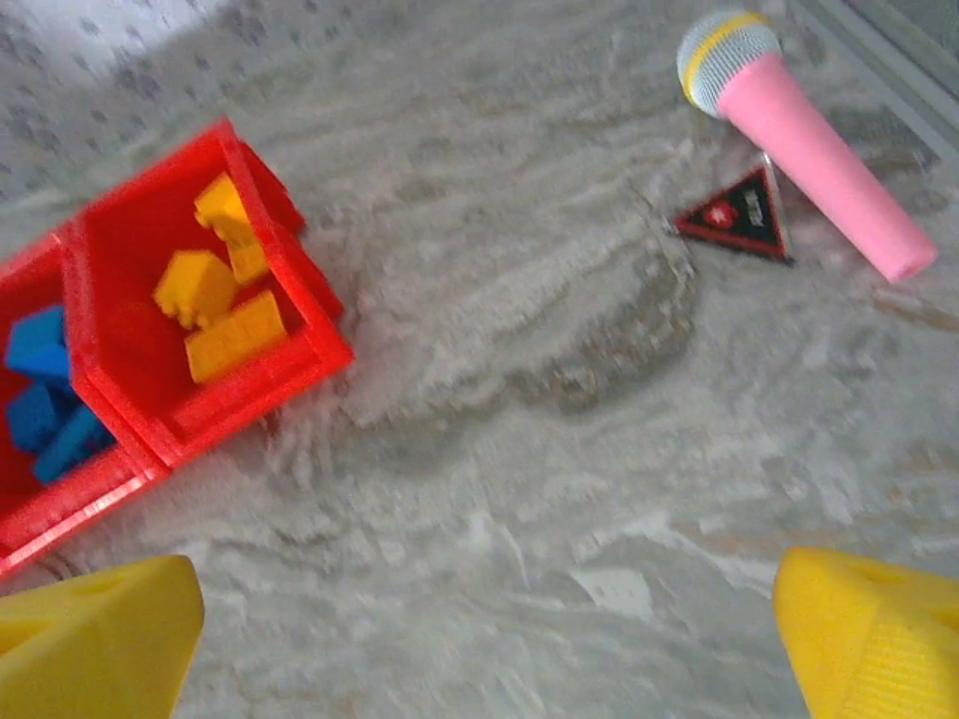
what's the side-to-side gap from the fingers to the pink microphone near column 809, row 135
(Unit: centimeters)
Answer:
Right by 16.1 centimeters.
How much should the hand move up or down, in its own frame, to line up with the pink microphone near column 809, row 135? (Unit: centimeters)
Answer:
Up by 5.0 centimeters.
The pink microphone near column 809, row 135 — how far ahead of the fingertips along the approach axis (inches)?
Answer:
9.2 inches.
